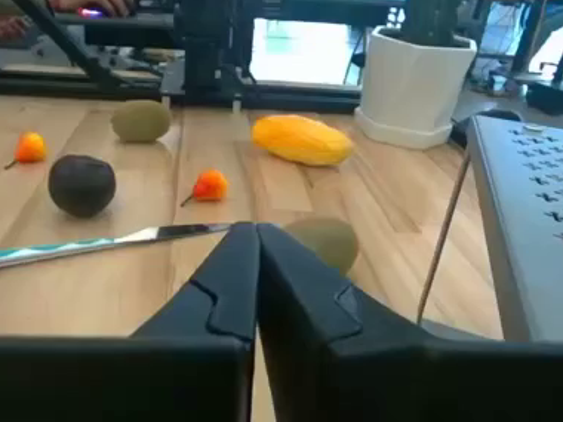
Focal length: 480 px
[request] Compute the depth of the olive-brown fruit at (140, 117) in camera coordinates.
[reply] 58.3 centimeters from the camera.
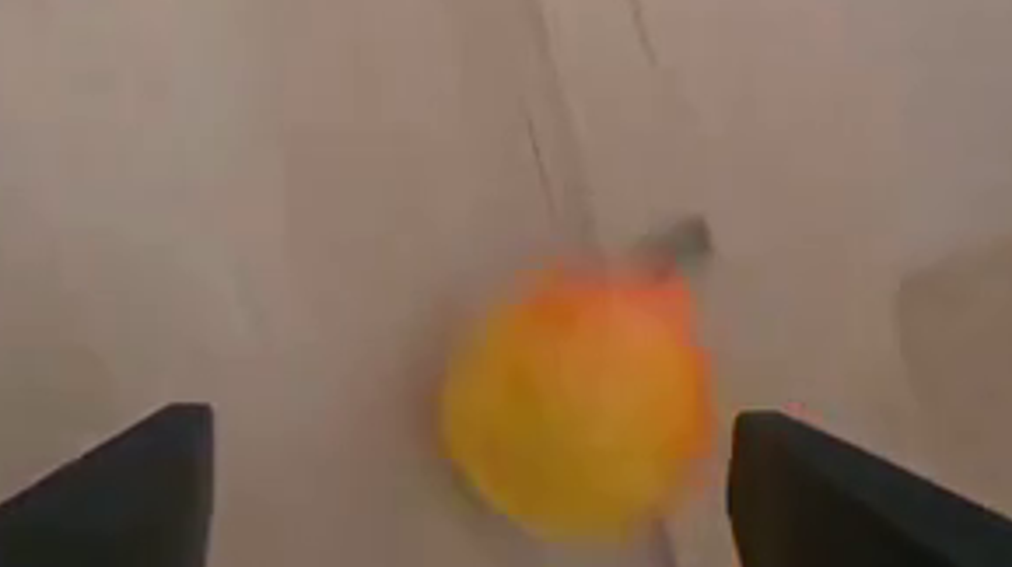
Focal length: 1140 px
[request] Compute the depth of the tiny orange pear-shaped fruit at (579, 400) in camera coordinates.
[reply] 12.4 centimeters from the camera.
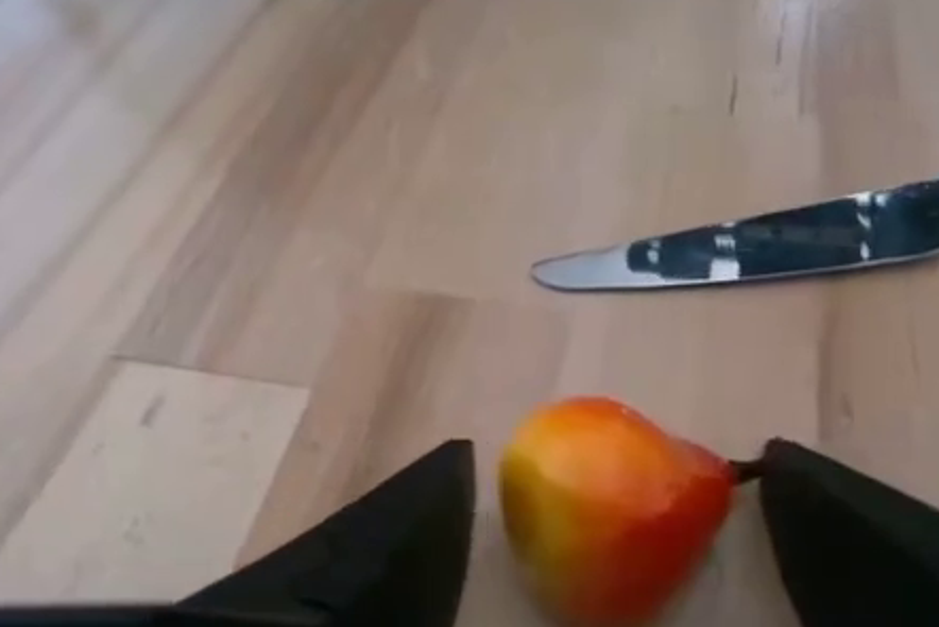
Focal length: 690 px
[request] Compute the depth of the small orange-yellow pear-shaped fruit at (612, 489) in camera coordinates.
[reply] 8.7 centimeters from the camera.
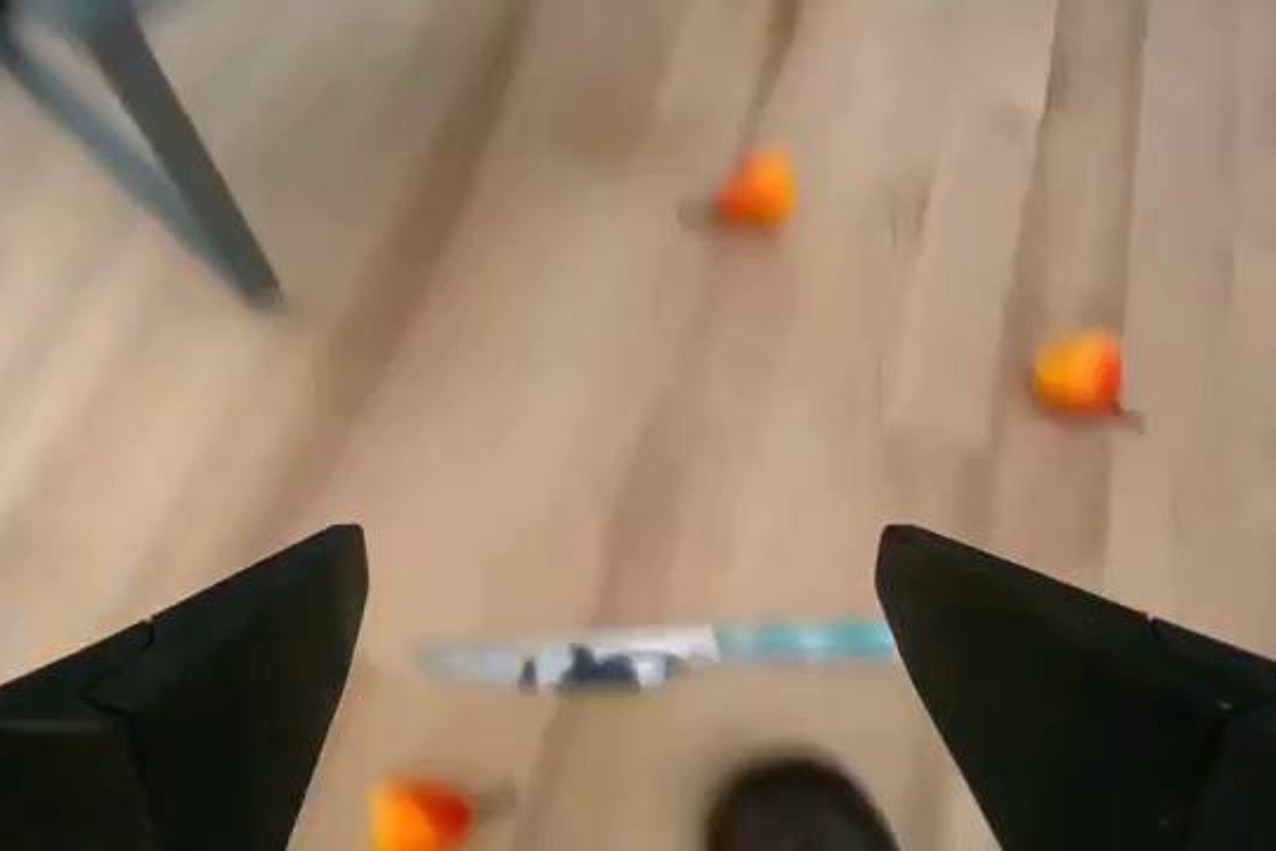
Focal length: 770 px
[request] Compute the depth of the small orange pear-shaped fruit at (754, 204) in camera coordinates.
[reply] 34.0 centimeters from the camera.
